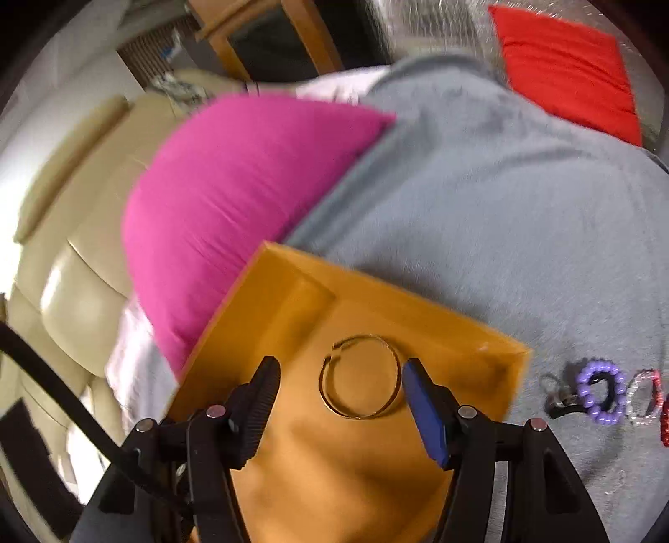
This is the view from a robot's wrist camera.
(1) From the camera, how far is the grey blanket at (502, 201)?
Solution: 22.0cm
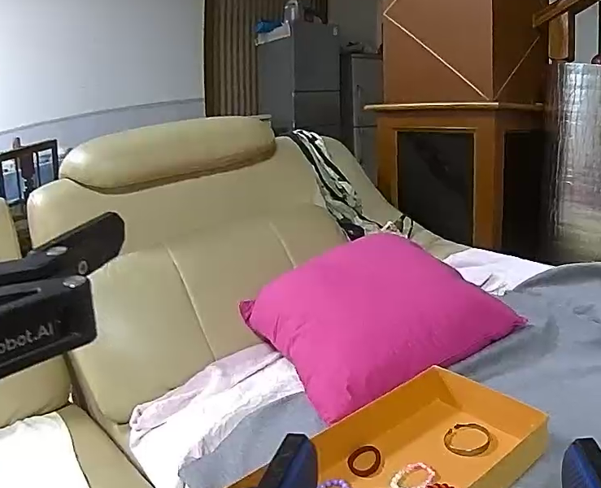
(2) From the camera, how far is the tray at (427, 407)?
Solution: 69.1cm
